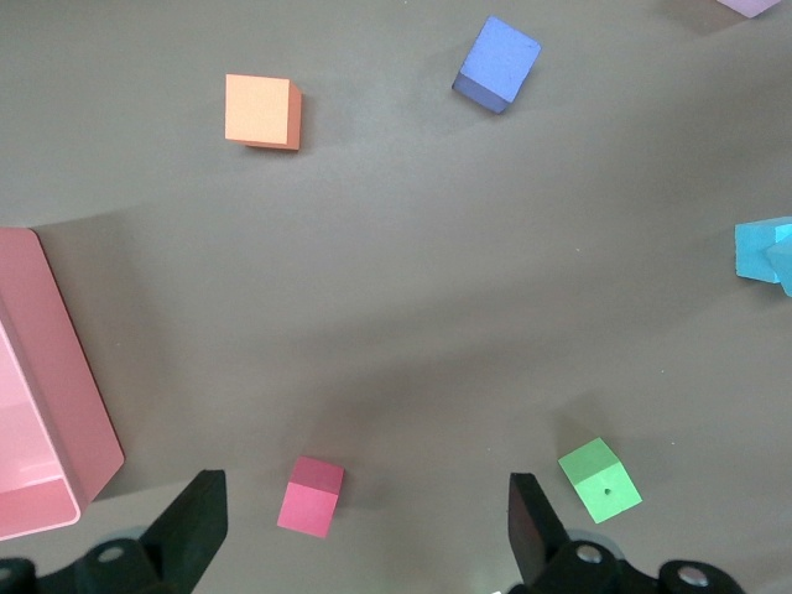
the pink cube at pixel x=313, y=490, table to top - 2.5 inches
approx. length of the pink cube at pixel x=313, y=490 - 3.2 inches
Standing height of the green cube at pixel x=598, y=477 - 2.4 inches
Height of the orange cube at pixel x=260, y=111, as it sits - 2.6 inches
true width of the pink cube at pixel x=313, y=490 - 2.2 inches
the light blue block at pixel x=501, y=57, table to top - 2.4 inches
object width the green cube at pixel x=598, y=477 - 2.3 inches
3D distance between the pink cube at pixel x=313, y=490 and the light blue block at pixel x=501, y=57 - 19.4 inches
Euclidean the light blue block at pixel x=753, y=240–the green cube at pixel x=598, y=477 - 12.4 inches
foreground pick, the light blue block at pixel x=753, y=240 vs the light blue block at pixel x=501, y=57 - the light blue block at pixel x=501, y=57
